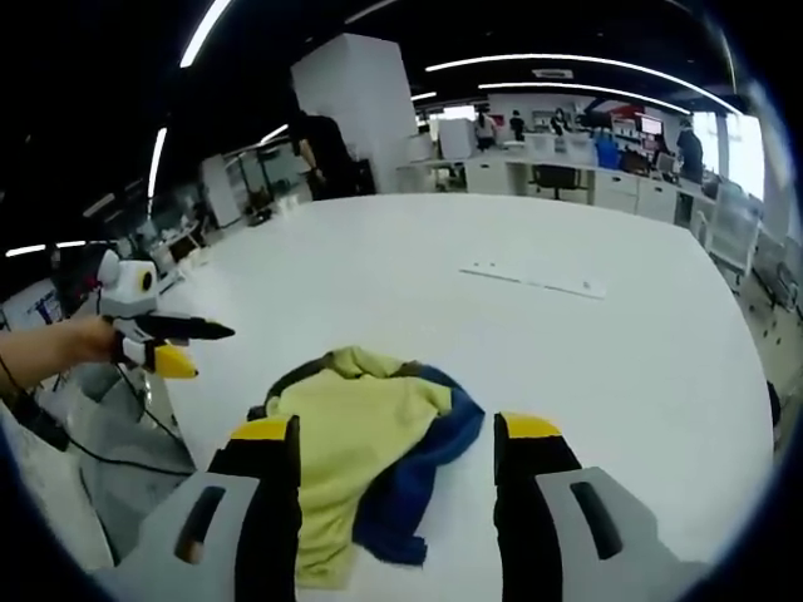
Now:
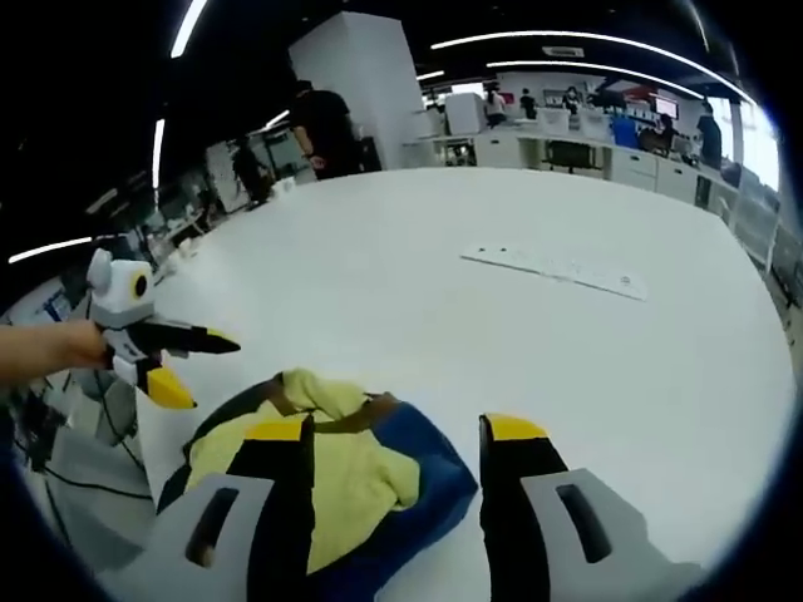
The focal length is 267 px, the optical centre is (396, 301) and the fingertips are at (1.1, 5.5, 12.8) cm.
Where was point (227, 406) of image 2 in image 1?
[292, 374]
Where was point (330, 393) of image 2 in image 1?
[376, 360]
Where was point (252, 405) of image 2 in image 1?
[311, 374]
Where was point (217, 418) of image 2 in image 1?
[285, 382]
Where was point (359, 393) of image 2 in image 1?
[396, 360]
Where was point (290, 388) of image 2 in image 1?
[341, 359]
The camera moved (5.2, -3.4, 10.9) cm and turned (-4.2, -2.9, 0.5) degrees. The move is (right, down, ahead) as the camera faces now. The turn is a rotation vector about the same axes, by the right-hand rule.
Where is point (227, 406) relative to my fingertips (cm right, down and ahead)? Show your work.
In image 1: (292, 374)
Lens distortion: too large to triangulate
Depth ≈ 22.6 cm
Right of the camera ≈ -18.0 cm
Down from the camera ≈ 11.2 cm
Offset = (right, down, depth) - fingertips = (-18.0, 11.2, 22.6) - (1.1, 5.5, 12.8) = (-19.1, 5.7, 9.8) cm
Is that point where the fingertips would close? no
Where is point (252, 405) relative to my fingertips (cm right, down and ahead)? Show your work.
In image 1: (311, 374)
Lens distortion: too large to triangulate
Depth ≈ 22.9 cm
Right of the camera ≈ -14.7 cm
Down from the camera ≈ 10.6 cm
Offset = (right, down, depth) - fingertips = (-14.7, 10.6, 22.9) - (1.1, 5.5, 12.8) = (-15.8, 5.1, 10.1) cm
Is that point where the fingertips would close? no
